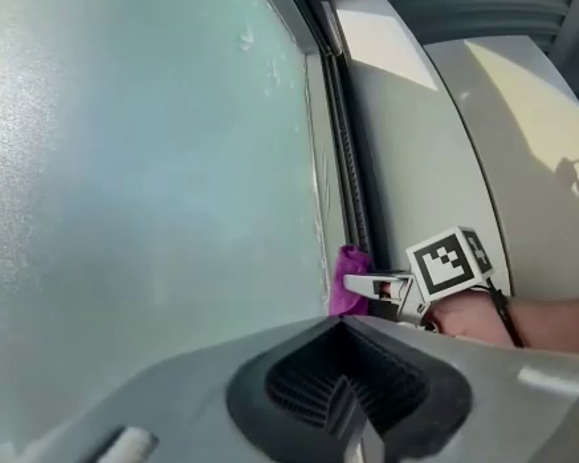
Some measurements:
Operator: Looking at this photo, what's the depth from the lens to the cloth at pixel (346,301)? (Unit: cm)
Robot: The cloth at pixel (346,301) sits about 29.1 cm away.
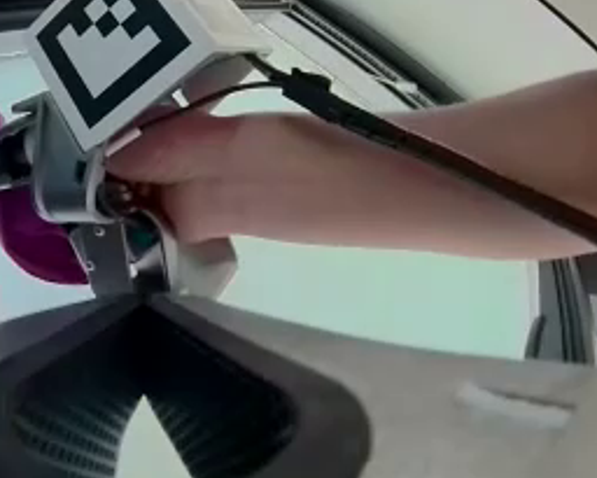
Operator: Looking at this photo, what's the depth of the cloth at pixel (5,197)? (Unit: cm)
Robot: The cloth at pixel (5,197) sits about 16.1 cm away.
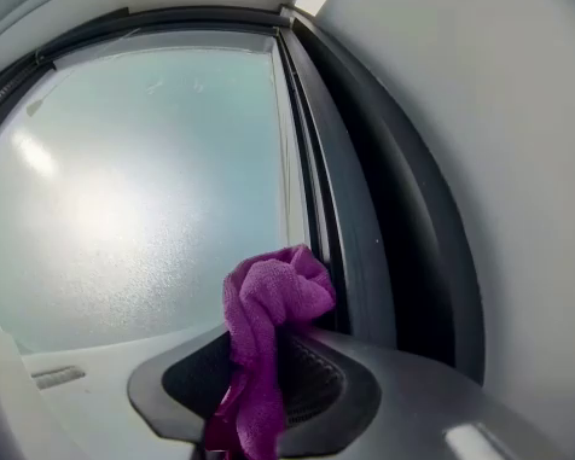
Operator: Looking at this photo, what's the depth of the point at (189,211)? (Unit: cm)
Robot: The point at (189,211) sits about 17.7 cm away.
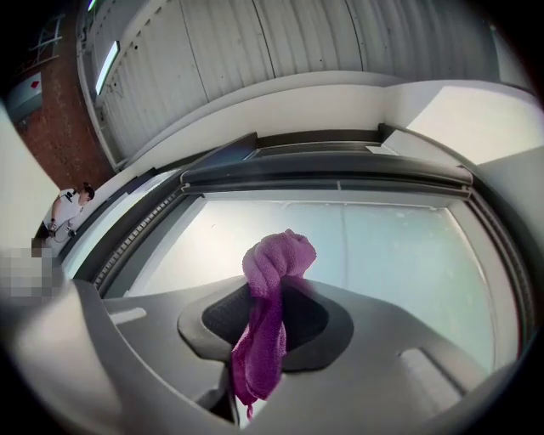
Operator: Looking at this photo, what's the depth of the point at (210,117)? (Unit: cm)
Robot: The point at (210,117) sits about 97.5 cm away.
